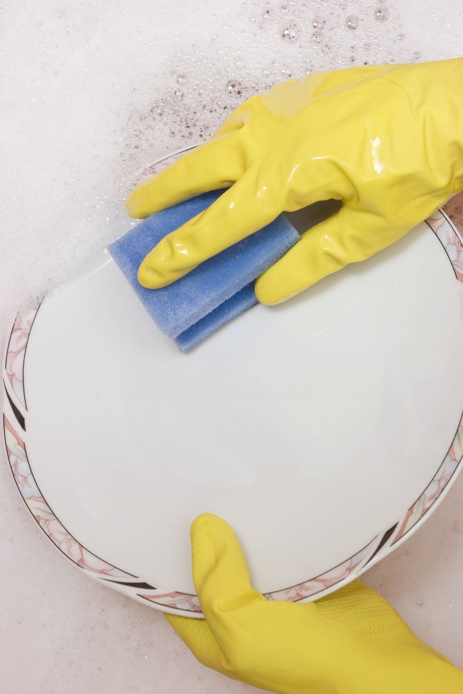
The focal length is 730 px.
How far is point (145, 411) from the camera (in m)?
0.442
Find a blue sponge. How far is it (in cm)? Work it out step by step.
Pixel: (207, 279)
Opposite edges: (133, 287), (297, 240)
Size in the image = √((297 − 133)² + (287 − 240)²) = 171 px
True size ≈ 9.5 cm
Depth = focal length × true size / size in the image = 730 × 9.5 / 171 = 40.6 cm
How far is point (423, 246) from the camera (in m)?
0.433
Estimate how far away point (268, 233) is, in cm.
40.5
